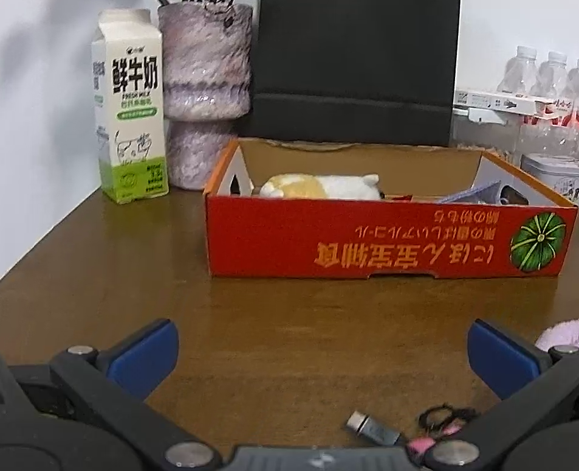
Looking at this photo, what's the depth of the spot at 5,263 (centimeters)? Just the number.
75
camera to the spot at 369,386 distance pls
In centimeters, please. Just the number.
25
Need the farther of the spot at 452,160 and the spot at 462,445 from the camera.
spot at 452,160
How much farther than the spot at 186,380 is the spot at 511,276 from the camera (centimeters)? Just the number.
12
depth of the spot at 417,248
In centimeters, please. Just the number.
36
Distance from the spot at 186,380 to the spot at 369,386 (centimeters)? Just the number.
11
